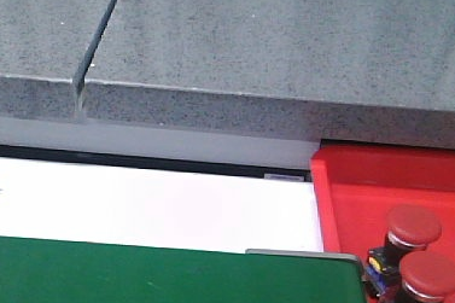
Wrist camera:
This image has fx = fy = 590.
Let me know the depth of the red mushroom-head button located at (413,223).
0.419 m
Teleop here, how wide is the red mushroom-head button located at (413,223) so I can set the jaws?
0.036 m
